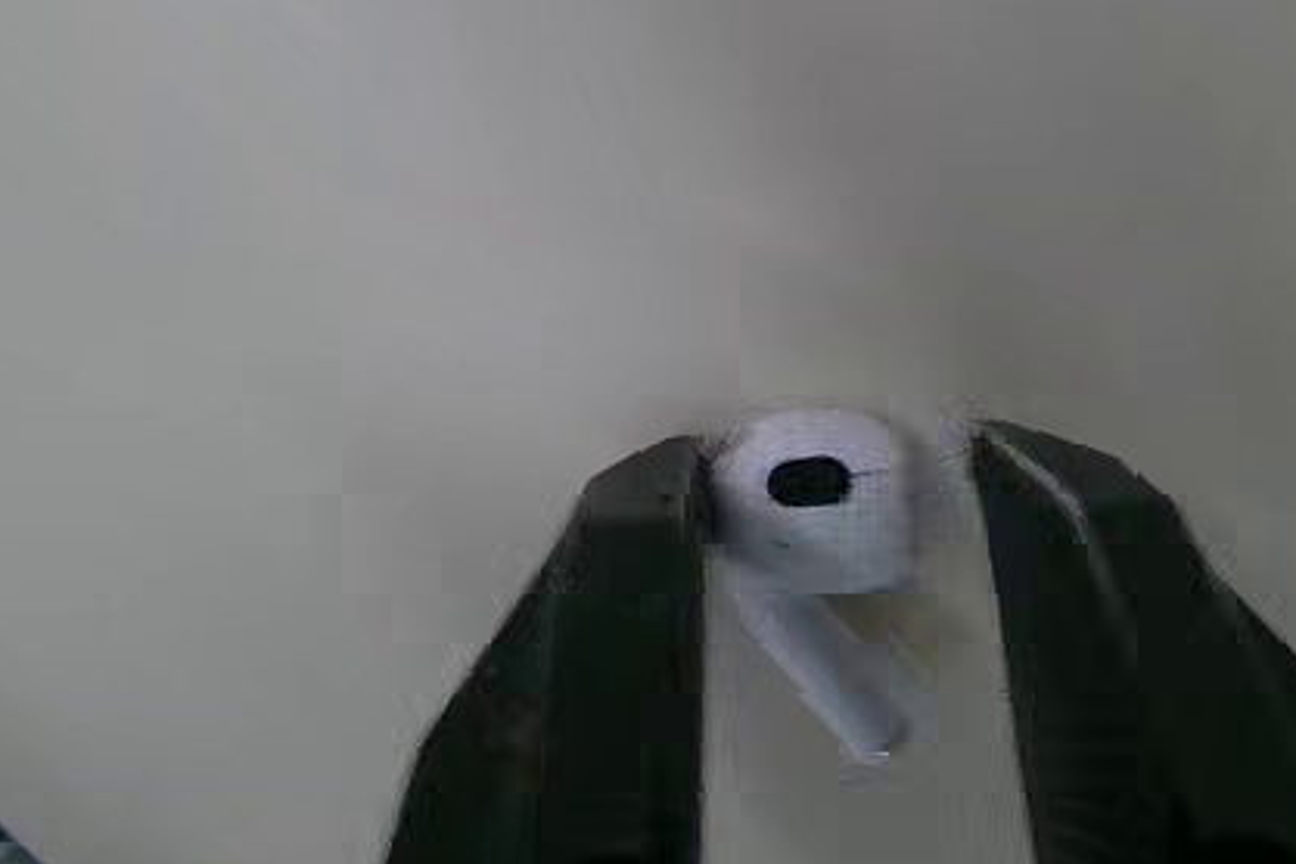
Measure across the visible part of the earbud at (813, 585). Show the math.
Actual size ≈ 1.5 cm
Edges: (725, 585), (896, 585)
Size in pixels = 896 − 725 = 171 px
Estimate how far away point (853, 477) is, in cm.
9.8
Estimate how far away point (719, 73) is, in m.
0.098
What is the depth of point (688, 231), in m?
0.104
